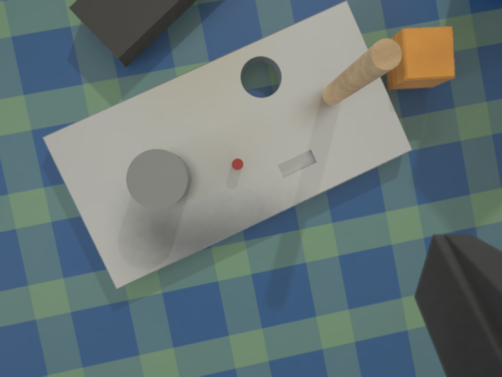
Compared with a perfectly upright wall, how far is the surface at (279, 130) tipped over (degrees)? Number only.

90

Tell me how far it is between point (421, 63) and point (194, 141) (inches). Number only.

4

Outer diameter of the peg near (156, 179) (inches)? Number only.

1

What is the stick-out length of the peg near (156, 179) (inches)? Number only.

1

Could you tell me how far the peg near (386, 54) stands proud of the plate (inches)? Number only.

3

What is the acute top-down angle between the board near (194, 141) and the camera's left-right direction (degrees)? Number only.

25

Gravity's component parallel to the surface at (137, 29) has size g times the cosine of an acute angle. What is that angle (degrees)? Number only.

90

